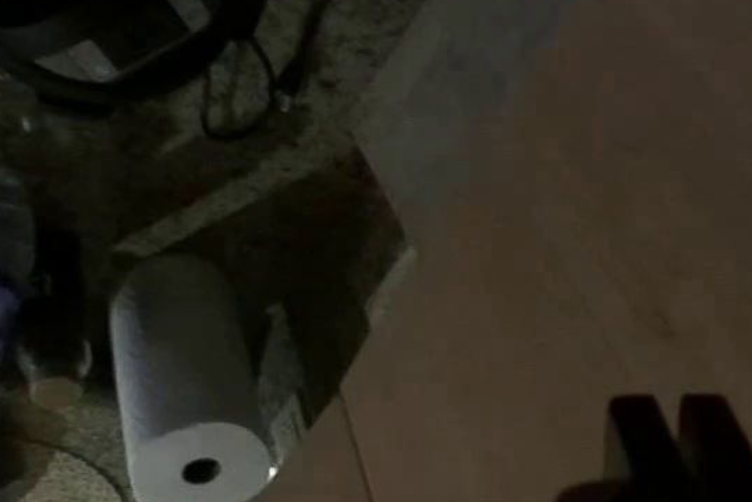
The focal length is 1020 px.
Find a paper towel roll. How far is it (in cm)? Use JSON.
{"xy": [191, 416], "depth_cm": 106.3}
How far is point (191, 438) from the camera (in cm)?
106.8
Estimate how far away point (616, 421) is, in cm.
16.2
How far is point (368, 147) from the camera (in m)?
1.115
